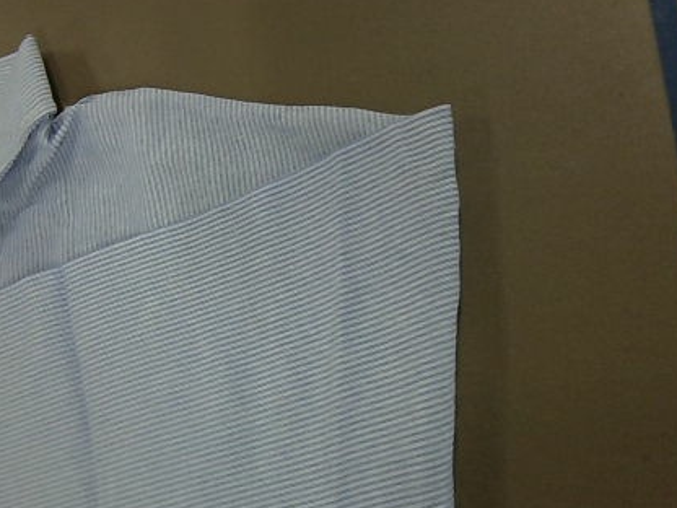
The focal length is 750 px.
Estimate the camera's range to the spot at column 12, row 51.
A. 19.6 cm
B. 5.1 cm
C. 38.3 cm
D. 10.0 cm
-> C
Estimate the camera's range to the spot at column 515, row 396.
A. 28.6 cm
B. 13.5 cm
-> A
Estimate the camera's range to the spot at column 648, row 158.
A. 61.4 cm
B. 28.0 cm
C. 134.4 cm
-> B
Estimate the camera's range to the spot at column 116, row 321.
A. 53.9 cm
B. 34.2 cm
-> B
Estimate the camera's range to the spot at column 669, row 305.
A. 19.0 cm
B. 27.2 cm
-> B
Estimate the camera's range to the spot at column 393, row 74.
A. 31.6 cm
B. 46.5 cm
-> A
